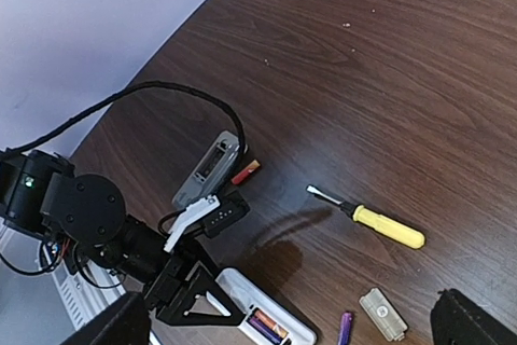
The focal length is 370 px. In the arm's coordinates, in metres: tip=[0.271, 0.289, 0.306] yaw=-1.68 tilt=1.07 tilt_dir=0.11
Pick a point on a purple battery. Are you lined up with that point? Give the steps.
Purple battery: pixel (346, 323)
Going straight down, the gripper lands at: (400, 330)
Error right in the image ≈ -0.055 m
Error up in the image ≈ 0.013 m
Image right, in the arm's axes = (cos(yaw), sin(yaw)) = (cos(-1.68), sin(-1.68)) = (-0.109, -0.994)
Image up, in the arm's axes = (-sin(yaw), cos(yaw)) = (0.994, -0.109)
Move = error right * image right + error up * image up = -0.055 * (-0.109, -0.994) + 0.013 * (0.994, -0.109) = (0.019, 0.053) m
Goal = tip + move = (0.271, 0.289) + (0.019, 0.053) = (0.290, 0.342) m
Length of the move = sqrt(0.019^2 + 0.053^2) = 0.056 m
Lined up (within 0.02 m)? 0.056 >= 0.02, so no
